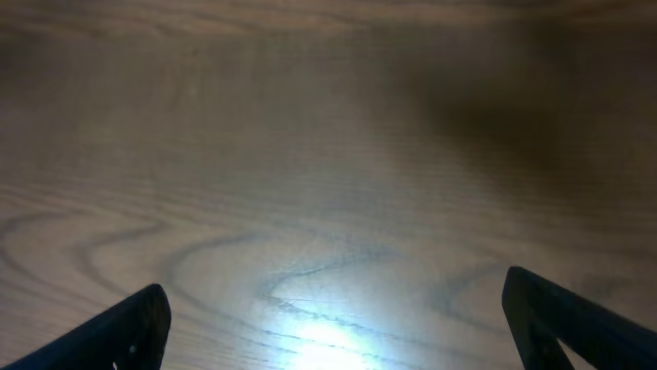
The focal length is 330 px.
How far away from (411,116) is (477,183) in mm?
71

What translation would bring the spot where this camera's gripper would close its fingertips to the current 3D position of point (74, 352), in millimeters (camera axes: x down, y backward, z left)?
(-5, 36, 45)

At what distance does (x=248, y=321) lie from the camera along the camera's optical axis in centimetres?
27.8

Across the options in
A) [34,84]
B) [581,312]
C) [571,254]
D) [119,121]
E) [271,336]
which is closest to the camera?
[581,312]

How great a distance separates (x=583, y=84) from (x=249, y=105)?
258mm

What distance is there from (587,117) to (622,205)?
6.4 centimetres

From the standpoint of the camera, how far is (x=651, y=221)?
22.1 centimetres

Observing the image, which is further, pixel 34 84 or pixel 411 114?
pixel 34 84

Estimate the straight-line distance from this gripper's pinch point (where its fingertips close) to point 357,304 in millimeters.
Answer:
177

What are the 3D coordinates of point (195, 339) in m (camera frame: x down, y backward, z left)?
(0.135, -0.287, 0.113)

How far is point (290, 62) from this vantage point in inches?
11.33

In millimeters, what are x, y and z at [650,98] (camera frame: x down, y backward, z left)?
(-59, -227, -223)

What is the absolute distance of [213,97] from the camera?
0.302 metres

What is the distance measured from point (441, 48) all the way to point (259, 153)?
0.171 m

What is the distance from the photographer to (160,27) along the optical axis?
12.62 inches

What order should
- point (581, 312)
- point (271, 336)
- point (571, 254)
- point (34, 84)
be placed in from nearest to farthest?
1. point (581, 312)
2. point (571, 254)
3. point (271, 336)
4. point (34, 84)

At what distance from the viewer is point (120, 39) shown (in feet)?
1.082

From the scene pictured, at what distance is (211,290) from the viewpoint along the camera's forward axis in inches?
11.30

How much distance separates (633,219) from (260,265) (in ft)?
0.895

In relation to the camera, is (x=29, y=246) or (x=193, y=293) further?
(x=29, y=246)

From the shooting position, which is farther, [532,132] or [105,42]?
[105,42]

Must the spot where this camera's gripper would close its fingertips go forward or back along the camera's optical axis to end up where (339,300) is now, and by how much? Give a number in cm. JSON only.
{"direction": "forward", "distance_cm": 16.8}

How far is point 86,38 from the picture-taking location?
0.339m

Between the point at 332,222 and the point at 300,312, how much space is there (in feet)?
0.254

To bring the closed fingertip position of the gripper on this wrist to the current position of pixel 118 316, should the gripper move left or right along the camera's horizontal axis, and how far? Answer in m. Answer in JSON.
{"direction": "left", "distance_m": 0.044}

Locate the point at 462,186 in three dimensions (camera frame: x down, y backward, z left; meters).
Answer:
(0.002, -0.249, -0.103)

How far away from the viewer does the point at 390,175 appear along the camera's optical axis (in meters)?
0.262
